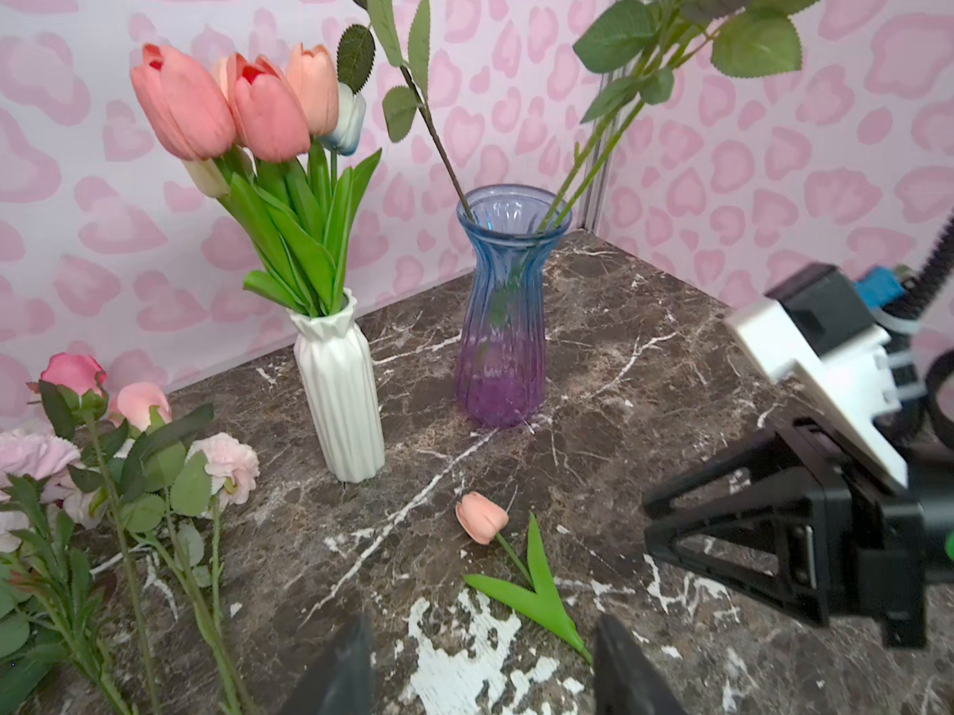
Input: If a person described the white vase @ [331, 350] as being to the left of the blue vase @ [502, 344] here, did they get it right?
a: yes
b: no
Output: a
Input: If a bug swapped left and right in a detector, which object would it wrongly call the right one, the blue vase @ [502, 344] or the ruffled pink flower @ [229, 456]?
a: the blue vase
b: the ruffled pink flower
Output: b
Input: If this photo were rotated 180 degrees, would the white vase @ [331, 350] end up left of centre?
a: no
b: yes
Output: a
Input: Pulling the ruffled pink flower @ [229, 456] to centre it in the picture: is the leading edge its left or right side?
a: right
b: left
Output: a
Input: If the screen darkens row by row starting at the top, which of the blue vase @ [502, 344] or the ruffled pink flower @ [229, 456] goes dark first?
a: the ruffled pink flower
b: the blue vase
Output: b
